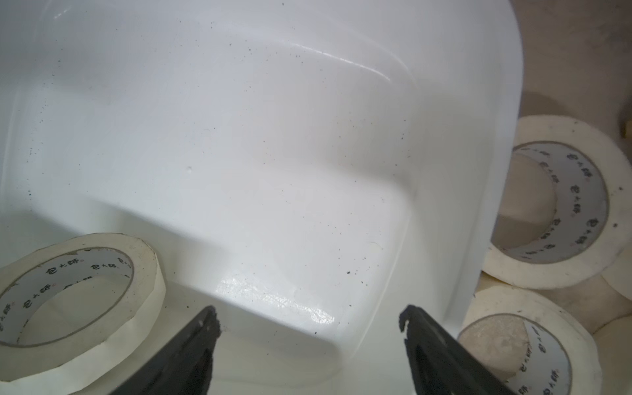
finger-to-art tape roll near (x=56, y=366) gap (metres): 0.183
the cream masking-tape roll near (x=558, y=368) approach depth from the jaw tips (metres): 0.032
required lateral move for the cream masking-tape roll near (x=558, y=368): right
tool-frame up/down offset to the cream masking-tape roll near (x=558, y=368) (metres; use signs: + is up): -0.090
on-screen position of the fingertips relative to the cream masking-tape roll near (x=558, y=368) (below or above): above
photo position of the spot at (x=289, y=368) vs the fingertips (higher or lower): lower
